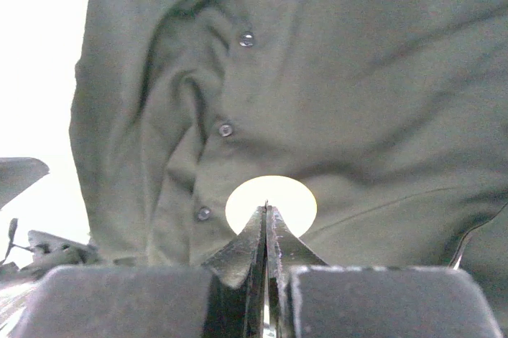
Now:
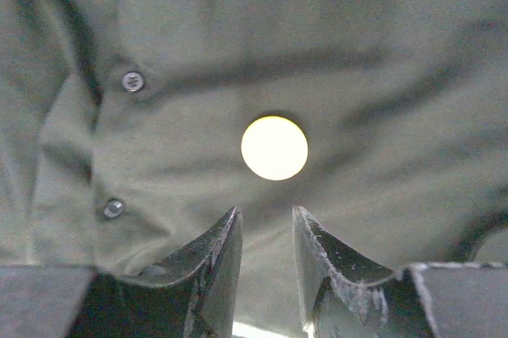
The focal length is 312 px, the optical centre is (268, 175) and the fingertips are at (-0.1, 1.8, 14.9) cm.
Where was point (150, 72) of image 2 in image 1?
[237, 124]
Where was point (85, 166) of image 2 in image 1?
[190, 184]
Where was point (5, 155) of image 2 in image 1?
[143, 177]
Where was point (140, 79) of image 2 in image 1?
[230, 128]
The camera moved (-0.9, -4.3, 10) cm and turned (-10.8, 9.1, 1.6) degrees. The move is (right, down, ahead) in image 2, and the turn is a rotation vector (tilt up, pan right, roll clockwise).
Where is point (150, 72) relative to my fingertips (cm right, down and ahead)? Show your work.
Match in image 1: (237, 124)
Lens distortion: small
Corrected for the turn = (237, 124) rotated by (10.8, -9.1, -1.6) degrees = (180, 60)
Parallax in x = 180 - 150 = 30 px
Pixels from centre = 180 - 268 = -88 px
Depth = (focal length × move right - pixels from centre × move ahead) / parallax = (312 × (-0.9) - (-88) × 10) / 30 = (-280.8 - (-880)) / 30 = 599.2 / 30 = 20.0 cm
Right of the camera ≈ -7.7 cm
Down from the camera ≈ -6.7 cm
From the fingertips = (right, down, depth) - fingertips = (-7.7, -6.7, 20.0) - (-0.1, 1.8, 14.9) = (-7.6, -8.5, 5.1) cm
Between the fingers? no
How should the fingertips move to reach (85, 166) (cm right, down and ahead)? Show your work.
Match in image 1: (190, 184)
Lens distortion: small
Corrected for the turn = (190, 184) rotated by (10.8, -9.1, -1.6) degrees = (133, 127)
Parallax in x = 133 - 85 = 48 px
Pixels from centre = 133 - 268 = -135 px
Depth = (focal length × move right - pixels from centre × move ahead) / parallax = (312 × (-0.9) - (-135) × 10) / 48 = (-280.8 - (-1350)) / 48 = 1069.2 / 48 = 22.3 cm
Right of the camera ≈ -13.3 cm
Down from the camera ≈ -0.7 cm
From the fingertips = (right, down, depth) - fingertips = (-13.3, -0.7, 22.3) - (-0.1, 1.8, 14.9) = (-13.2, -2.5, 7.4) cm
Between the fingers? no
